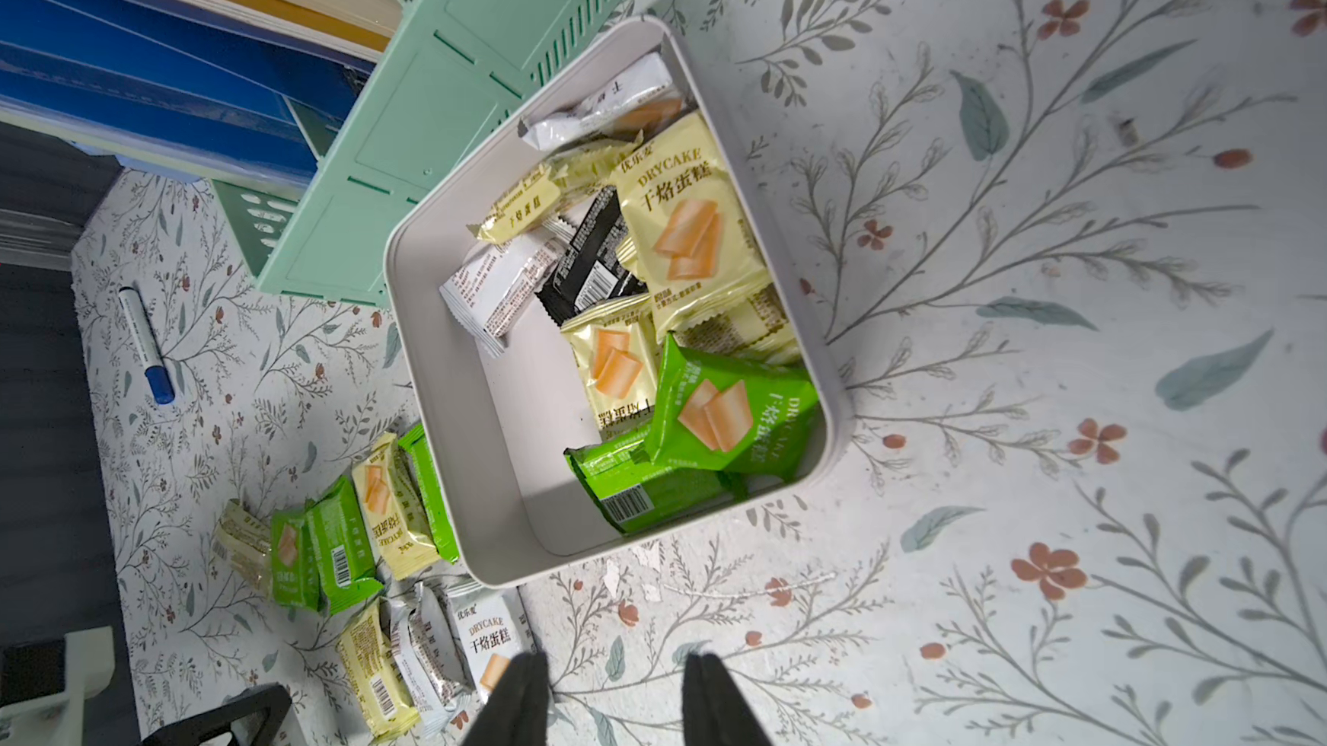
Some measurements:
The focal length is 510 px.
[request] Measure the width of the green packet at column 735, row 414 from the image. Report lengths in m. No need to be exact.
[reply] 0.04 m.
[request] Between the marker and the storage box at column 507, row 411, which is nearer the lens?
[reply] The storage box.
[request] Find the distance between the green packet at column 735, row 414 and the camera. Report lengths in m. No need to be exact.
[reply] 0.20 m.
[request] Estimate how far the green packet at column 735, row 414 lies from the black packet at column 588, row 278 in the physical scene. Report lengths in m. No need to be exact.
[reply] 0.10 m.
